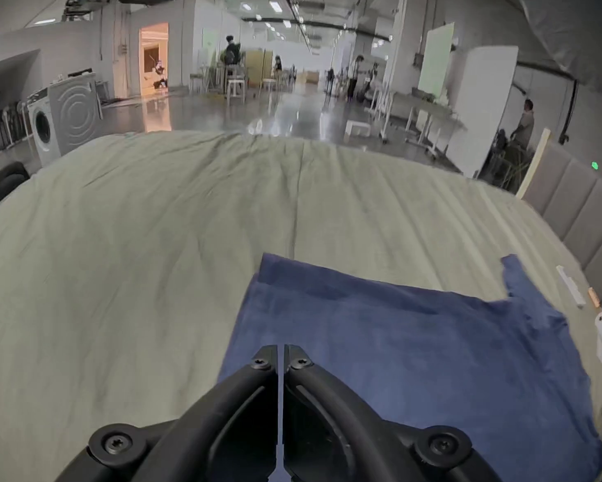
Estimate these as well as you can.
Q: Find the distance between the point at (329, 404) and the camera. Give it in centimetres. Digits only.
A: 6.3
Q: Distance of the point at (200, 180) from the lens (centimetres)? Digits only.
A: 41.8
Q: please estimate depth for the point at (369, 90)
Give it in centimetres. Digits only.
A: 561.0
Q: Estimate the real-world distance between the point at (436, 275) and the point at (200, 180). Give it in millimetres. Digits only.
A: 446
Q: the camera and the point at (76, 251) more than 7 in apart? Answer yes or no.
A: Yes
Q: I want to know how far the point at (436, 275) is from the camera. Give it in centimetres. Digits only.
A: 31.2
